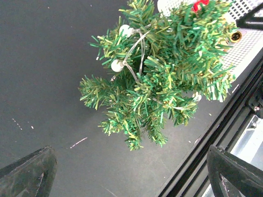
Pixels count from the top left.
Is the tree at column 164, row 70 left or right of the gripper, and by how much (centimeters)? 3.5 centimeters right
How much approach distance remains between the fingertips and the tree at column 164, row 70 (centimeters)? about 10.9 centimeters
